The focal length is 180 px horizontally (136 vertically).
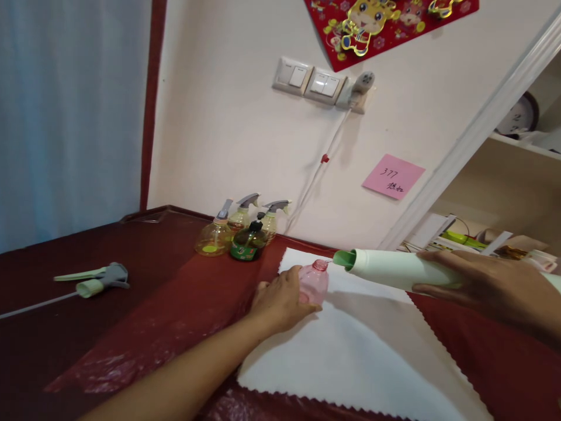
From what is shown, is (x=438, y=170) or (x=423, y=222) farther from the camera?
(x=423, y=222)

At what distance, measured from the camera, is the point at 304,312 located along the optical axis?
298mm

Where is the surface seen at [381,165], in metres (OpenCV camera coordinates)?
(0.304, -0.179, 0.513)

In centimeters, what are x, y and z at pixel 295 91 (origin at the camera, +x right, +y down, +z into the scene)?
(4.2, -40.3, 47.1)

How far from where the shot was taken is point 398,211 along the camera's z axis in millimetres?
556

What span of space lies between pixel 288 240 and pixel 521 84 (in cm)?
80.9

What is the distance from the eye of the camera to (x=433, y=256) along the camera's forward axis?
209mm

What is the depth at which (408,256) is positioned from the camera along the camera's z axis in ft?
0.819

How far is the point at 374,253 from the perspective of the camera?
0.294 metres

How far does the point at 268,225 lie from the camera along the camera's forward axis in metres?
0.547

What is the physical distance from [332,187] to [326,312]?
1.388 ft

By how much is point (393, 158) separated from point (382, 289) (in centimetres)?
49.4

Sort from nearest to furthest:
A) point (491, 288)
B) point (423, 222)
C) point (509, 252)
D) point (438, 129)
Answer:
1. point (491, 288)
2. point (438, 129)
3. point (423, 222)
4. point (509, 252)

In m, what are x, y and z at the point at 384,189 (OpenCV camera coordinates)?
(0.326, -0.086, 0.536)

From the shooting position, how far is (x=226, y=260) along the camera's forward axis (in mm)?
485

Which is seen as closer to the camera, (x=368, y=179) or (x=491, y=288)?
(x=491, y=288)

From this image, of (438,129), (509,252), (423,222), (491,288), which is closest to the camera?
(491,288)

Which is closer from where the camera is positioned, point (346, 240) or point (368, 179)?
point (368, 179)

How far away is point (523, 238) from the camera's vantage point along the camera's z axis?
2.650ft

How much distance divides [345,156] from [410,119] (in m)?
0.209

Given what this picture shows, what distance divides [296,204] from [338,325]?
417 millimetres

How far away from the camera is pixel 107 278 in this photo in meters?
0.361

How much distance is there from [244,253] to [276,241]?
5.86 inches
